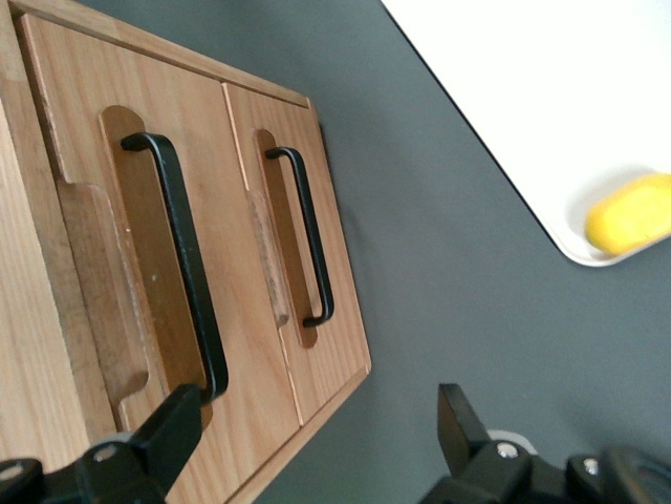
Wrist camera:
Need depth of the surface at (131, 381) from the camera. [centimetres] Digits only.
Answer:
22.7
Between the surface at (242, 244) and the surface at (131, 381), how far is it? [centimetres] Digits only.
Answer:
13.7
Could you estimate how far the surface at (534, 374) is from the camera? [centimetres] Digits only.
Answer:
42.7
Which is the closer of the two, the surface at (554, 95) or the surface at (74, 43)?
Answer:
surface at (74, 43)
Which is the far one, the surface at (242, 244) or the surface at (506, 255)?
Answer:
surface at (506, 255)
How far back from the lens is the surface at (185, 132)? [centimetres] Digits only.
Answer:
29.7
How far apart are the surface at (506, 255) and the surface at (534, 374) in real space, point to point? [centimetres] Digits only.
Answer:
13.1
